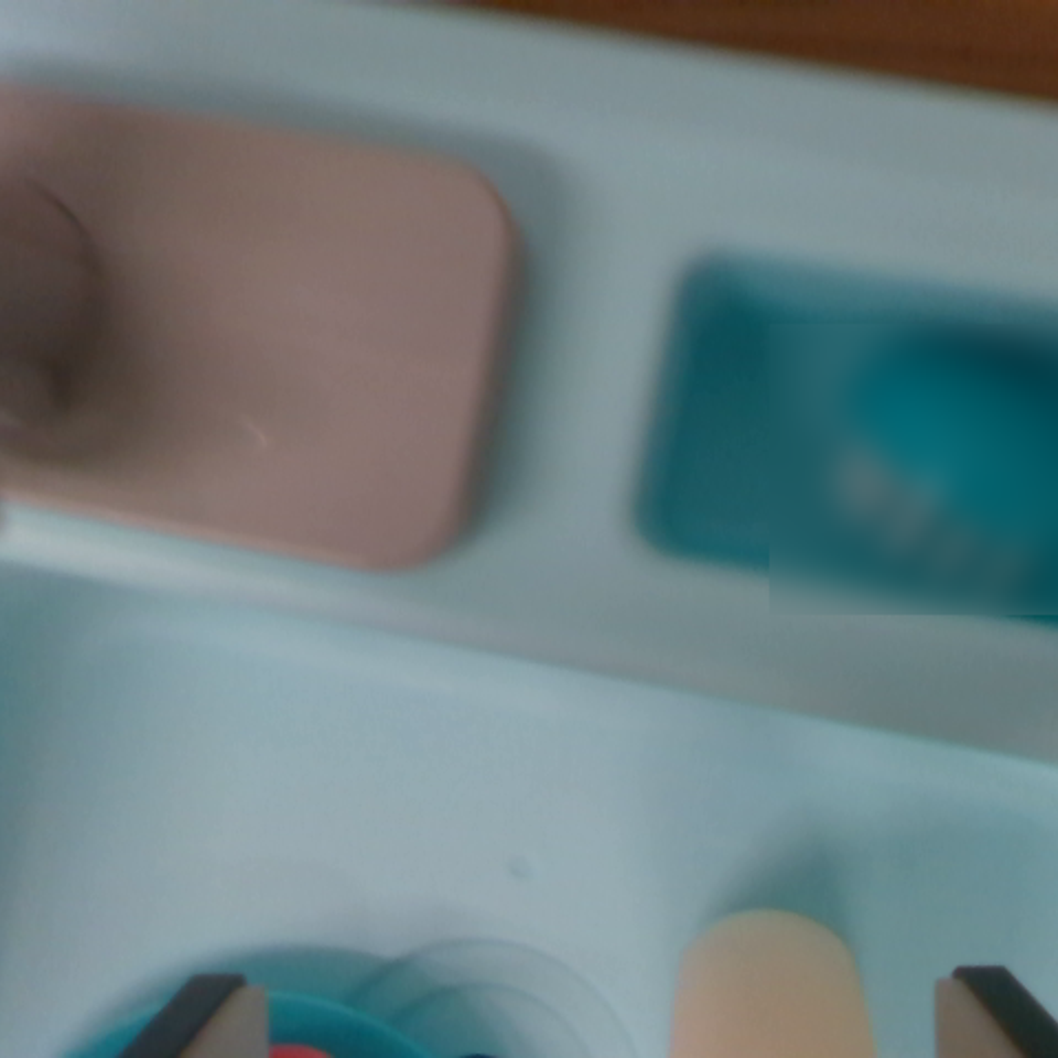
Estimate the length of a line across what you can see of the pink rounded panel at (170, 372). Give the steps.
True span ~ 4.7 cm
Edge pixels: (144, 523), (215, 119)
Span in the image = sqrt((215 - 144)**2 + (523 - 119)**2) = 410 px
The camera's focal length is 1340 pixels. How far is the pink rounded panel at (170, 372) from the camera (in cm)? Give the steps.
Distance = focal length * true span / span in the image = 1340 * 4.7 / 410 = 15.4 cm
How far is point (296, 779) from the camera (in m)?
0.235
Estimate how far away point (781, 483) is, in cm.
20.2
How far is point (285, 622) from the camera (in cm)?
23.5
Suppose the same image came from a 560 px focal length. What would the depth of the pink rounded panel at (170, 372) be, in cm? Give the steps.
Distance = focal length * true span / span in the image = 560 * 4.7 / 410 = 6.4 cm
